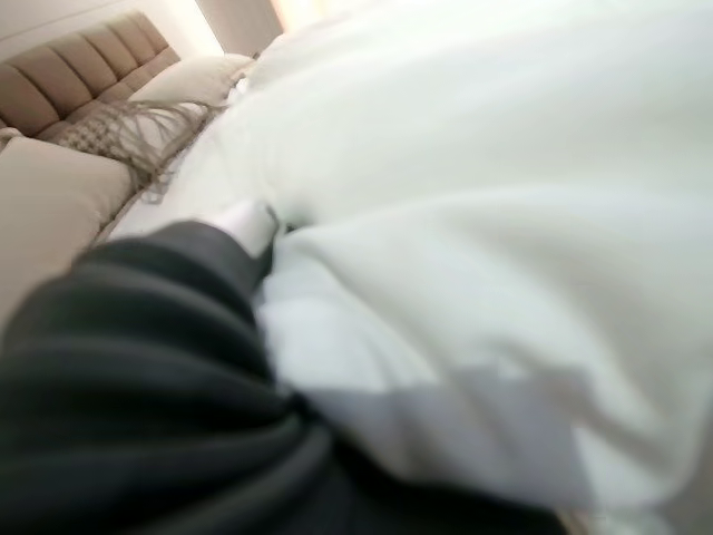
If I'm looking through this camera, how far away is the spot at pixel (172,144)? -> ~98.5 cm.
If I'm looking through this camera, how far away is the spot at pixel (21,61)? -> ~100.8 cm.
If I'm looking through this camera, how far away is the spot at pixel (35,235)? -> ~66.7 cm.
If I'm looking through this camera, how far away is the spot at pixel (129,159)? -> ~89.8 cm.
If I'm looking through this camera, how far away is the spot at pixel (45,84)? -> ~106.0 cm.
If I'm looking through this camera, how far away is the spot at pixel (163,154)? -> ~95.1 cm.
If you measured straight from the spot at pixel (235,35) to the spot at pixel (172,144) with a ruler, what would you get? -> ~221.8 cm.
